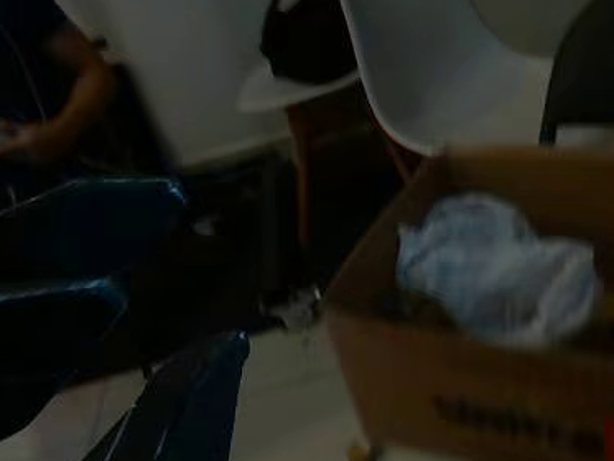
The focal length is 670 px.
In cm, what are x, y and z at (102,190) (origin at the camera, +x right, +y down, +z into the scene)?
(-4.4, -0.9, 15.4)

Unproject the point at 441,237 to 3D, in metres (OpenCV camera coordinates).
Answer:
(0.133, 0.007, 0.653)

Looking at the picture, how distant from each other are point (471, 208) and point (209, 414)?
0.62 m

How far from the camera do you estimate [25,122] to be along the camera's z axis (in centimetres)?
136.4

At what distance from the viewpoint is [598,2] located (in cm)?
71.7

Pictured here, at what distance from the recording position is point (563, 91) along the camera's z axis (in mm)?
739

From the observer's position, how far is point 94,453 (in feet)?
0.27

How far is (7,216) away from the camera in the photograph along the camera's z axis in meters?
0.17

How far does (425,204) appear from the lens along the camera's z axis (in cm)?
72.1

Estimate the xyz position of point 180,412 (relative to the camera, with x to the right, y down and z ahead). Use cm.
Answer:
(-1.5, 2.2, 8.3)

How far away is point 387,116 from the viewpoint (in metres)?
1.21

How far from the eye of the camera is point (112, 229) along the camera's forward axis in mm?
151

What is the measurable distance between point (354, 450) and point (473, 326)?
1.871 ft

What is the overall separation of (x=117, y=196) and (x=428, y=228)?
53.6 centimetres

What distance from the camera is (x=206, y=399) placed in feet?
0.30
